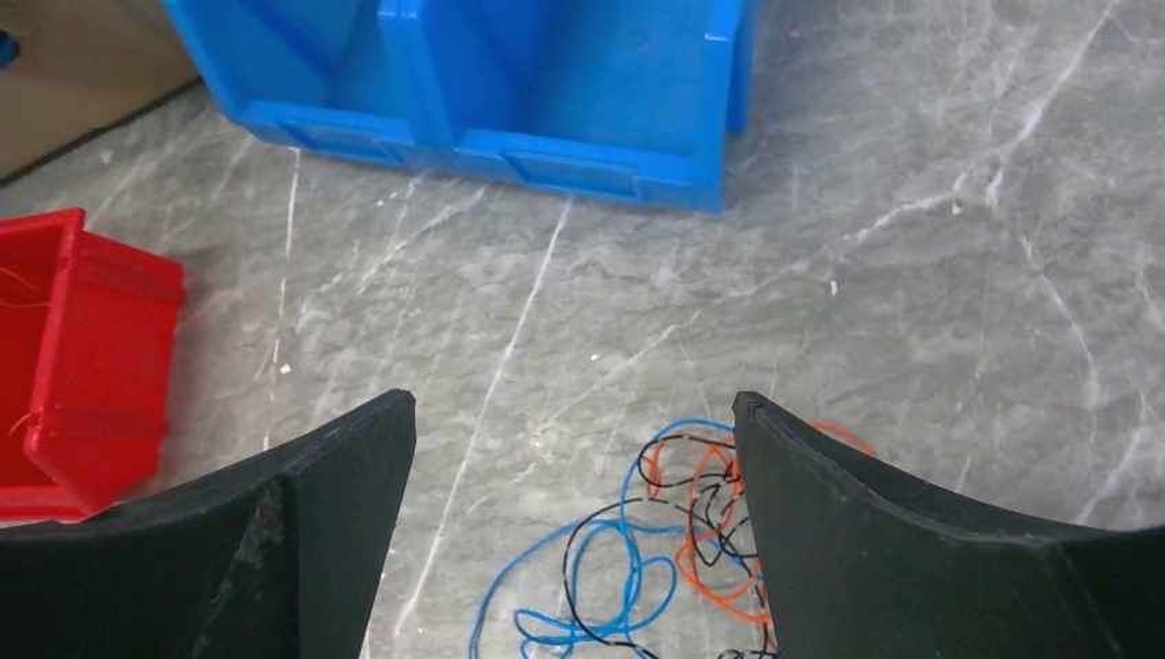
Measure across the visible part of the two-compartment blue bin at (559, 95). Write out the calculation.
Actual span ≈ 30.8 cm
Edge pixels: (220, 105), (746, 105)
Span in the image = 746 - 220 = 526 px
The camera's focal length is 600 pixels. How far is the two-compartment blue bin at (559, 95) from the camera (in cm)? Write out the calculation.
Depth = focal length · actual span / span in the image = 600 · 30.8 / 526 = 35.1 cm
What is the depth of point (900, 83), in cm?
32.0
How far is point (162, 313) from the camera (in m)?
0.40
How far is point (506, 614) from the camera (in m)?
0.31
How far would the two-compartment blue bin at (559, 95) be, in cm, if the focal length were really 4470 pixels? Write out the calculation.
Depth = focal length · actual span / span in the image = 4470 · 30.8 / 526 = 261.7 cm
